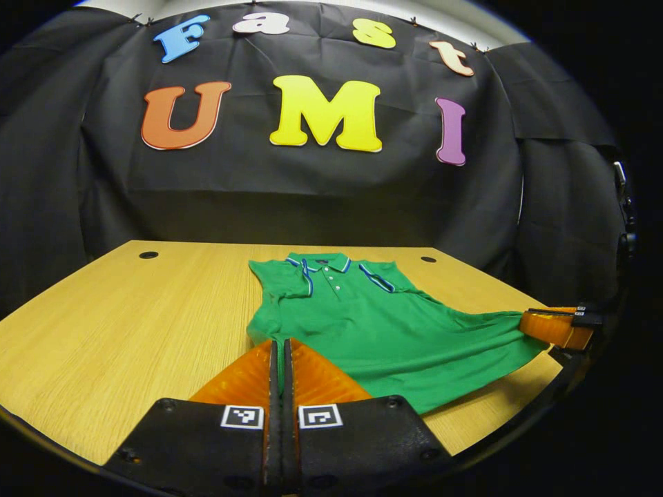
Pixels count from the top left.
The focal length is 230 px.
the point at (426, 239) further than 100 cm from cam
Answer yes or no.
No.
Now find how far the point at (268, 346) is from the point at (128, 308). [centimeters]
That's roughly 29.8 cm.
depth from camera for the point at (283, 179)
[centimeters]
61.6 cm, roughly.
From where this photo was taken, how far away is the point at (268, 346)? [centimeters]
The camera is 12.6 cm from the point at (268, 346).
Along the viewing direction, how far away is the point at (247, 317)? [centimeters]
It's about 29.7 cm away.
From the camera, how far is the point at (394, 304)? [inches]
14.8 in, roughly.
